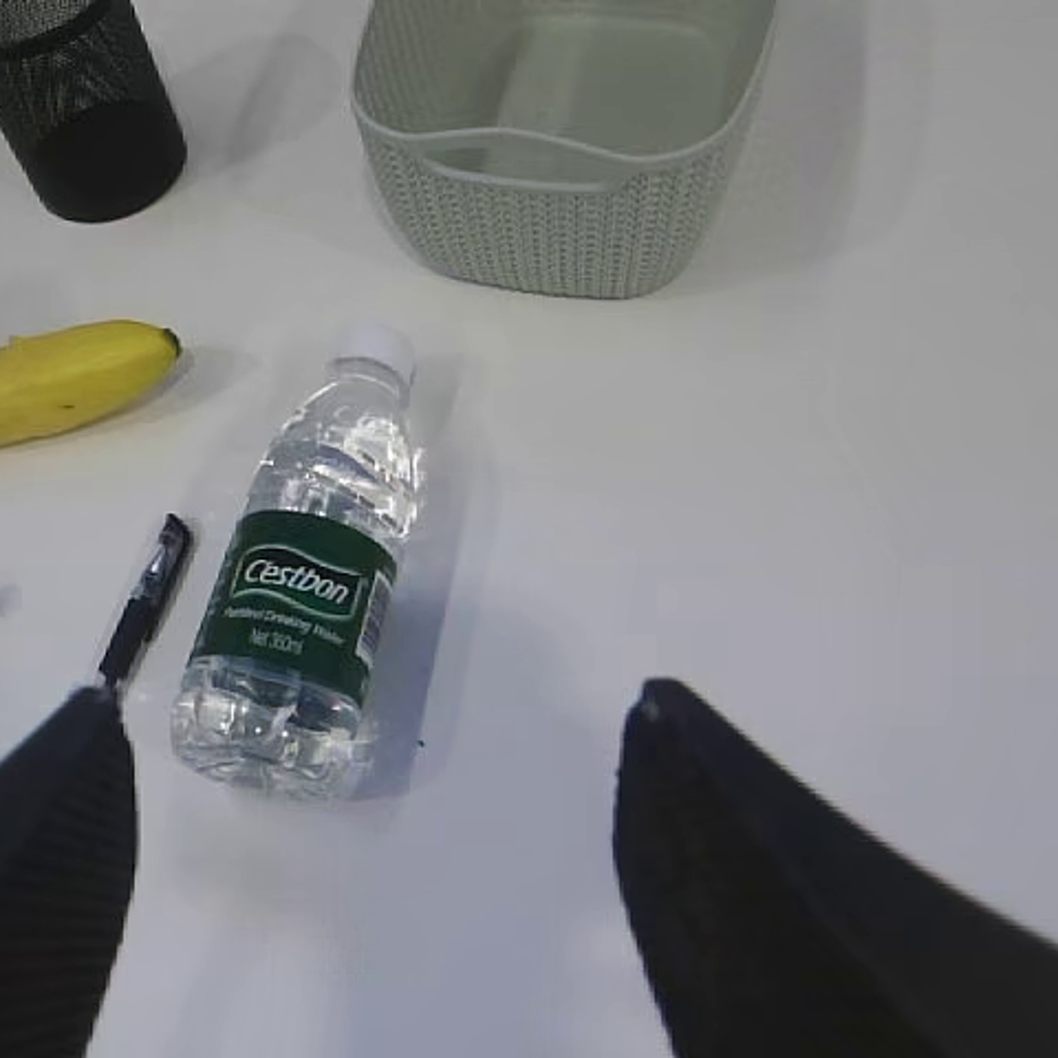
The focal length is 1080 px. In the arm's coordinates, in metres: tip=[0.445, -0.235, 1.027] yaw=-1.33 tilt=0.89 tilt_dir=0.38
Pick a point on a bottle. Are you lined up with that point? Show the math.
Bottle: pixel (265, 717)
Going straight down, the gripper lands at: (489, 909)
Offset right in the image ≈ -0.063 m
Offset up in the image ≈ 0.053 m
Image right, in the arm's axes = (cos(yaw), sin(yaw)) = (cos(-1.33), sin(-1.33)) = (0.238, -0.971)
Image up, in the arm's axes = (-sin(yaw), cos(yaw)) = (0.971, 0.238)
Move = offset right * image right + offset up * image up = -0.063 * (0.238, -0.971) + 0.053 * (0.971, 0.238) = (0.036, 0.074) m
Target = tip + move = (0.445, -0.235) + (0.036, 0.074) = (0.481, -0.161) m
Length of the move = sqrt(0.036^2 + 0.074^2) = 0.082 m
Lined up (within 0.02 m)? 0.082 >= 0.02, so no
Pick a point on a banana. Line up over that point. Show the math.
Banana: pixel (49, 384)
Going straight down, the gripper lands at: (489, 909)
Offset right in the image ≈ -0.165 m
Offset up in the image ≈ 0.201 m
Image right, in the arm's axes = (cos(yaw), sin(yaw)) = (cos(-1.33), sin(-1.33)) = (0.238, -0.971)
Image up, in the arm's axes = (-sin(yaw), cos(yaw)) = (0.971, 0.238)
Move = offset right * image right + offset up * image up = -0.165 * (0.238, -0.971) + 0.201 * (0.971, 0.238) = (0.156, 0.208) m
Target = tip + move = (0.445, -0.235) + (0.156, 0.208) = (0.601, -0.027) m
Length of the move = sqrt(0.156^2 + 0.208^2) = 0.260 m
Lined up before the move (within 0.02 m)? 0.260 >= 0.02, so no
